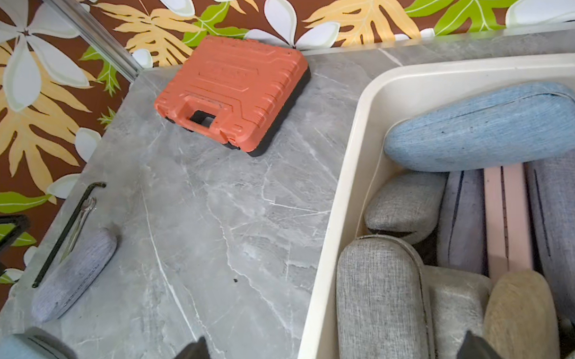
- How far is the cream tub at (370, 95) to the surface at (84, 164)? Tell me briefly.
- It's about 772 millimetres.
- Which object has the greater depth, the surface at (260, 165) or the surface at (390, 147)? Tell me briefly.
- The surface at (260, 165) is further away.
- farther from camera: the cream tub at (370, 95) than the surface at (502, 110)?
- Yes
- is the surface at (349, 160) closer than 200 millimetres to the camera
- No
